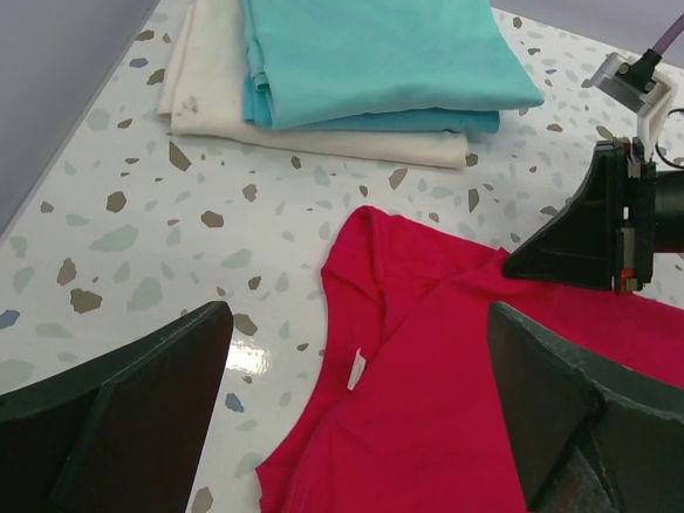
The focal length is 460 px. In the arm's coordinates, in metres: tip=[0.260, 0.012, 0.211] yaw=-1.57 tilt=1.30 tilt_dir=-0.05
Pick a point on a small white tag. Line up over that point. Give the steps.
Small white tag: at (360, 361)
Spot straight below the gripper: (318, 391)
Offset right in the picture ≈ 0.028 m
Offset up in the picture ≈ 0.021 m
Picture right, in the arm's axes = (cos(yaw), sin(yaw)) = (cos(-1.57), sin(-1.57)) = (0.001, -1.000)
Picture up, in the arm's axes = (-sin(yaw), cos(yaw)) = (1.000, 0.001)
Move = offset right × picture right + offset up × picture up = 0.028 × (0.001, -1.000) + 0.021 × (1.000, 0.001) = (0.021, -0.028) m
Target = tip + move = (0.260, 0.012) + (0.021, -0.028) = (0.281, -0.016) m
Distance to move = √(0.021² + (-0.028)²) = 0.035 m
Lined up already (within 0.02 m)? 0.035 ≥ 0.02, so no
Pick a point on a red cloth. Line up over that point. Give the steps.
Red cloth: at (412, 442)
Spot straight below the gripper: (318, 391)
Offset right in the picture ≈ 0.067 m
Offset up in the picture ≈ -0.033 m
Picture right, in the arm's axes = (cos(yaw), sin(yaw)) = (cos(-1.57), sin(-1.57)) = (0.001, -1.000)
Picture up, in the arm's axes = (-sin(yaw), cos(yaw)) = (1.000, 0.001)
Move = offset right × picture right + offset up × picture up = 0.067 × (0.001, -1.000) + (-0.033) × (1.000, 0.001) = (-0.033, -0.067) m
Target = tip + move = (0.260, 0.012) + (-0.033, -0.067) = (0.227, -0.055) m
Distance to move = √((-0.033)² + (-0.067)²) = 0.075 m
Lined up already (within 0.02 m)? 0.075 ≥ 0.02, so no
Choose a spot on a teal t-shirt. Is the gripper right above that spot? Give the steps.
Teal t-shirt: at (381, 43)
Spot straight below the gripper: (318, 391)
Offset right in the picture ≈ 0.030 m
Offset up in the picture ≈ 0.266 m
Picture right, in the arm's axes = (cos(yaw), sin(yaw)) = (cos(-1.57), sin(-1.57)) = (0.001, -1.000)
Picture up, in the arm's axes = (-sin(yaw), cos(yaw)) = (1.000, 0.001)
Move = offset right × picture right + offset up × picture up = 0.030 × (0.001, -1.000) + 0.266 × (1.000, 0.001) = (0.266, -0.030) m
Target = tip + move = (0.260, 0.012) + (0.266, -0.030) = (0.526, -0.018) m
Distance to move = √(0.266² + (-0.030)²) = 0.268 m
Lined up (within 0.02 m)? 0.268 ≥ 0.02, so no
